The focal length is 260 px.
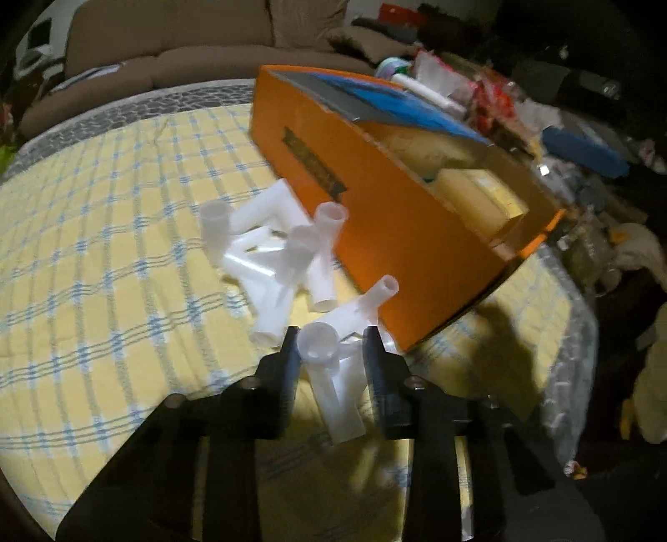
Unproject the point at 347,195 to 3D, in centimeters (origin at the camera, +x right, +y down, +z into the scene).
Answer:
(1.0, -4.7, 15.6)

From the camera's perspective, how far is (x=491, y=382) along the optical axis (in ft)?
0.512

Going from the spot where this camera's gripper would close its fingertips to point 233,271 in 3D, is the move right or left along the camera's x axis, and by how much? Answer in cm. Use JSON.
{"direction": "left", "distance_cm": 5.8}

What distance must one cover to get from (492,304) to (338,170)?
182mm

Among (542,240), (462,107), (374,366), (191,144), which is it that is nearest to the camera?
(374,366)

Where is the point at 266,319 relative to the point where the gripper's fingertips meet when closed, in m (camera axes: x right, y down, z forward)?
(-0.034, -0.009, 0.002)

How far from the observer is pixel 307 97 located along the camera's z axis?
15.4cm

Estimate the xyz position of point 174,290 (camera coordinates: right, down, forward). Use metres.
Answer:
(-0.096, 0.012, 0.137)

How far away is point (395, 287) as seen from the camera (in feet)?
0.450

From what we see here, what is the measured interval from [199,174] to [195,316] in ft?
0.488

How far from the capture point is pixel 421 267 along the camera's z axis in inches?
5.01

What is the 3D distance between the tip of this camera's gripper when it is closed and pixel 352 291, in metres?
0.054

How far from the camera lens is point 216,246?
14.6 cm

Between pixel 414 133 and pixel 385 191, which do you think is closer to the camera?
pixel 385 191

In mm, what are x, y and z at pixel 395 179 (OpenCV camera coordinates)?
(32, -45, 120)

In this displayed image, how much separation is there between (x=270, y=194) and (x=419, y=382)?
151mm

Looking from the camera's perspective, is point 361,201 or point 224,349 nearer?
point 224,349

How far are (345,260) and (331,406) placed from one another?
9.9 cm

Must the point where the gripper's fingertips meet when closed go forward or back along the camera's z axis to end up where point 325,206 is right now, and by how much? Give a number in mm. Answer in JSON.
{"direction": "forward", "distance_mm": 21}

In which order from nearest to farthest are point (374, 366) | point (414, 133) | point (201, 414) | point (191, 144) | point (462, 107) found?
point (201, 414)
point (374, 366)
point (414, 133)
point (191, 144)
point (462, 107)

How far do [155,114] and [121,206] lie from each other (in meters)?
0.235

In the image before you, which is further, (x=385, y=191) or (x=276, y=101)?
(x=276, y=101)

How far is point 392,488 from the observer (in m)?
0.100

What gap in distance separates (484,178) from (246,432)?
29.7cm

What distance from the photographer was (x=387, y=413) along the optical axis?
0.225ft

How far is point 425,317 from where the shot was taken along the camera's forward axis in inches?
5.32

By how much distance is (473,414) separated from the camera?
63mm
